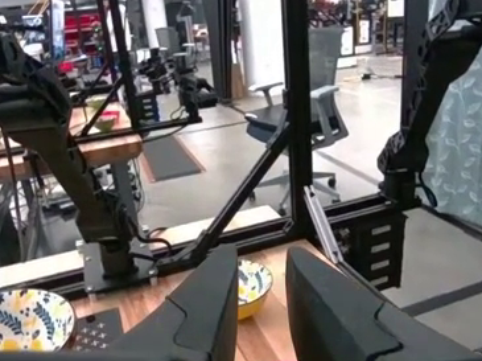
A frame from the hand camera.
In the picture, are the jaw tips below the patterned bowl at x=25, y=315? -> no
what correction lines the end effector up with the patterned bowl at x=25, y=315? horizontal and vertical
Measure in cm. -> 18.8 centimetres left and 16.9 centimetres down
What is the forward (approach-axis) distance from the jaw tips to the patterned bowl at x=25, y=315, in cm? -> 21.4 centimetres
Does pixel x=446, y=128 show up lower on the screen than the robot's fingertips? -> no
